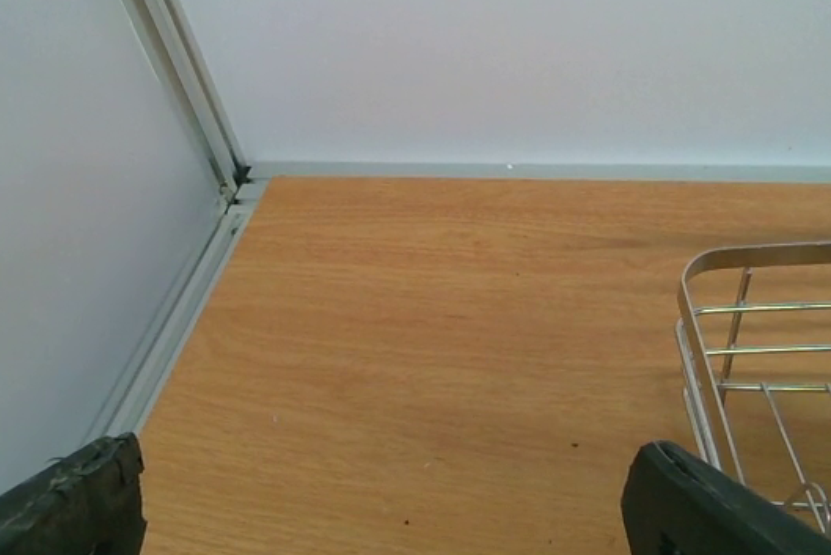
The axial distance from the jaws to the dish rack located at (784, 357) is 0.224 m.
Taken left-right from the claw, the dish rack is located 0.230 m to the right.
